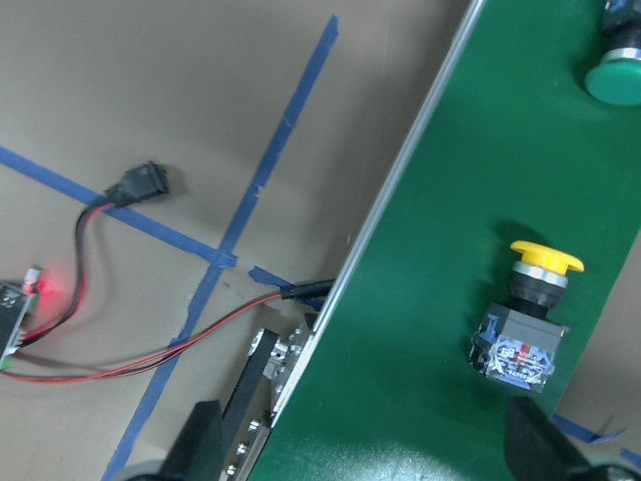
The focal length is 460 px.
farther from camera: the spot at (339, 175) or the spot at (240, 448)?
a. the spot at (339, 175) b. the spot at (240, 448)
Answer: a.
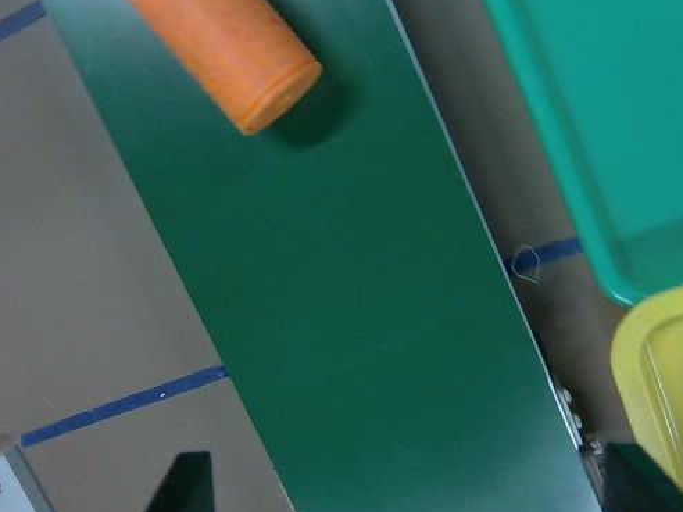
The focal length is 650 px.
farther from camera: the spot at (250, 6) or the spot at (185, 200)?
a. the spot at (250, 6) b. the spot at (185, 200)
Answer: b.
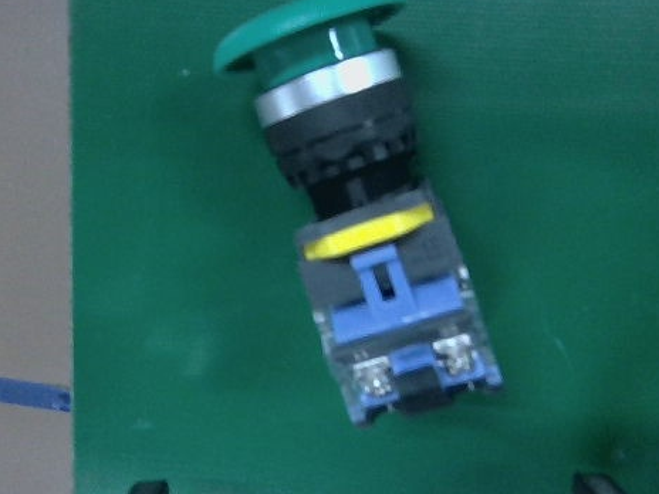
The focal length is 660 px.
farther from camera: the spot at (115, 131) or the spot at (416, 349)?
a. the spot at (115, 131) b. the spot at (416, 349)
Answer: a.
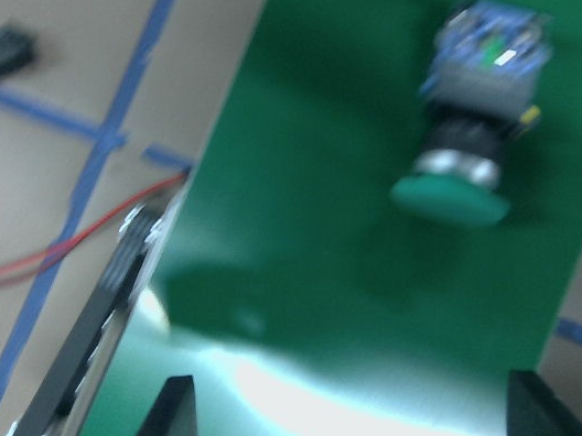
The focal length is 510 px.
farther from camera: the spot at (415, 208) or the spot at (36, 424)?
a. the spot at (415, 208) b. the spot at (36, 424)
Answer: b.
